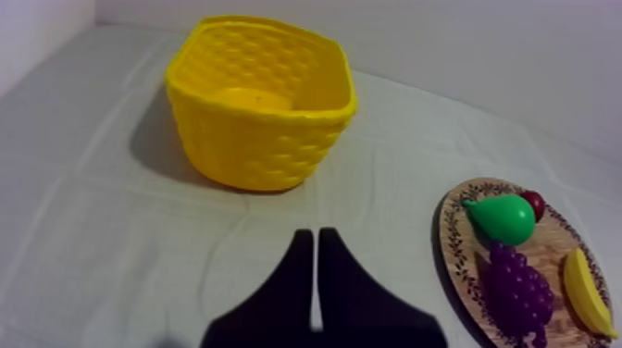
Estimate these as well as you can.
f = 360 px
Question: Would pixel (419, 160) be more than 100 centimeters from the camera in this shot?
Answer: No.

Question: Please determine how far apart the banana at (587, 294) and pixel (188, 49) are.
Answer: 59 centimeters.

Question: What's the depth of the banana at (587, 294) in this frame?
Answer: 35 centimeters.

Question: Please report the distance between the lens and pixel (180, 88).
Answer: 30 centimeters.

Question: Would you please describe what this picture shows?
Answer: A yellow basket and a round patterned plate of toy-like fruit sit on a pale cloth-like surface, with dark gripper fingers at the bottom edge.

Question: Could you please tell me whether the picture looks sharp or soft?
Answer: The picture looks rather soft and slightly blurry.

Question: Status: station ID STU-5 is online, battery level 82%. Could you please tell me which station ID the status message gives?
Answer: The station ID is STU-5.

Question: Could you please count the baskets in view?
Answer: One basket

